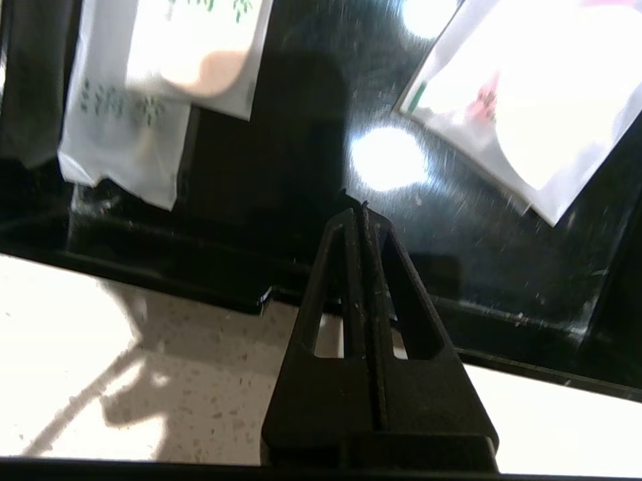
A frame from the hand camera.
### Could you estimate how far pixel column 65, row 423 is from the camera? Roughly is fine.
about 7 in

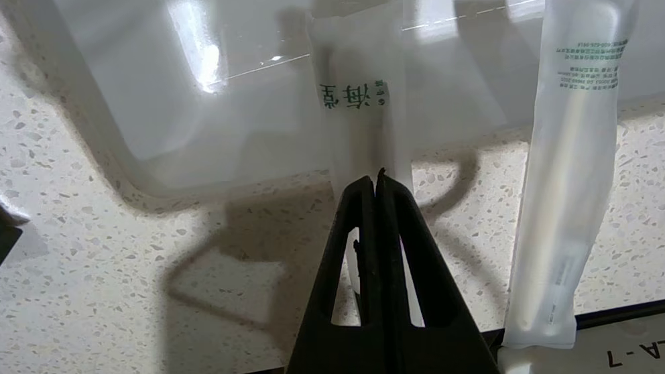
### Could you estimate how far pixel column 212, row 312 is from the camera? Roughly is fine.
about 9 in

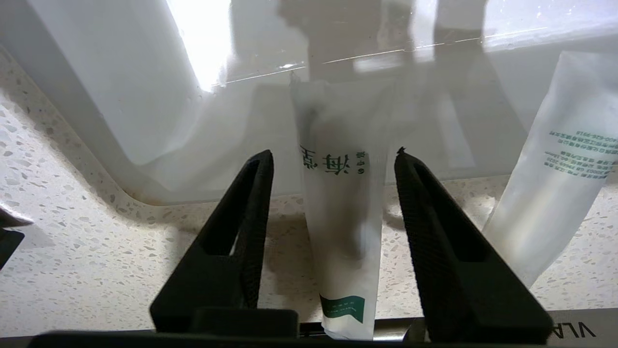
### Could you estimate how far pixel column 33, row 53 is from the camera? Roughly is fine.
about 5 in

